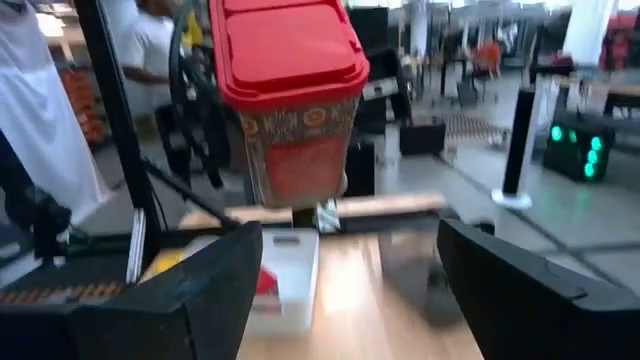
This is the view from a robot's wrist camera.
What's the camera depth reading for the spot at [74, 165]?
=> roughly 2.54 m
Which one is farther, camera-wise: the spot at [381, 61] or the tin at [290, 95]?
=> the spot at [381, 61]
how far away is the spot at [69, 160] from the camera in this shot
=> roughly 2.50 m
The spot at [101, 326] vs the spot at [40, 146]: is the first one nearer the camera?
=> yes
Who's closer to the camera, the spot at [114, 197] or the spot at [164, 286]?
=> the spot at [164, 286]
